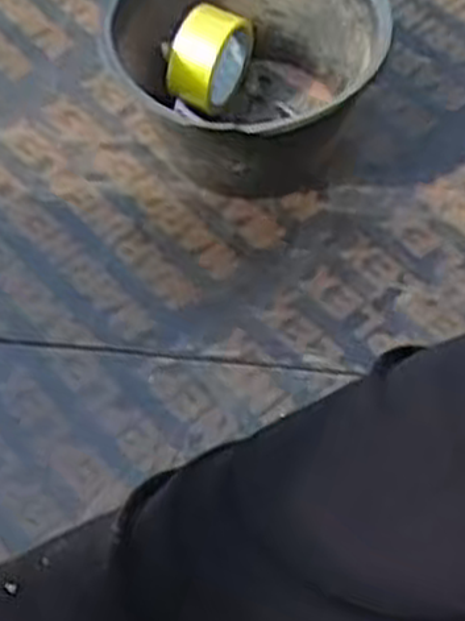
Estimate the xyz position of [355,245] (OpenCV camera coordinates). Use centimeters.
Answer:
(11.4, -5.9, 97.9)

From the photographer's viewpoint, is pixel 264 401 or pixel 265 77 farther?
pixel 265 77

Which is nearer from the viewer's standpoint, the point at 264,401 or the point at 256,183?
the point at 264,401

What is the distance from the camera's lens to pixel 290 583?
304 mm

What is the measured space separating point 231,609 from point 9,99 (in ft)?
3.014

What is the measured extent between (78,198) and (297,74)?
0.268 meters

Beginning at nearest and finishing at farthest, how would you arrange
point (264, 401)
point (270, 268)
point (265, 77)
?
point (264, 401) < point (270, 268) < point (265, 77)

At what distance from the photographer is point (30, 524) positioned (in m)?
0.840

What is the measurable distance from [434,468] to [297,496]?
41 millimetres

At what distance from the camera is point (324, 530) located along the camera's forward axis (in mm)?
296

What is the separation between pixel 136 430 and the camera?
88.1 centimetres

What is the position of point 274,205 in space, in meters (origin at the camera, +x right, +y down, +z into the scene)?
(0.041, -0.101, 1.021)

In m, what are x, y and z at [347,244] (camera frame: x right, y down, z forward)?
(0.107, -0.061, 0.982)

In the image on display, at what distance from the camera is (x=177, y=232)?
100.7 centimetres

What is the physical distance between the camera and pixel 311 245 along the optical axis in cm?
98.2

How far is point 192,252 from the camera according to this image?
3.256 feet

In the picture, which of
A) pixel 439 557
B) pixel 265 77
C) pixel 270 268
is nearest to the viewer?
pixel 439 557

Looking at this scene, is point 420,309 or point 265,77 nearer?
point 420,309

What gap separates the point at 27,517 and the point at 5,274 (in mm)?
250

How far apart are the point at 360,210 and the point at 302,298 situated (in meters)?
0.118

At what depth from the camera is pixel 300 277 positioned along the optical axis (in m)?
0.968

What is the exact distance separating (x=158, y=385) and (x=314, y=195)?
0.829 ft

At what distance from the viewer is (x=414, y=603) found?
0.994 ft
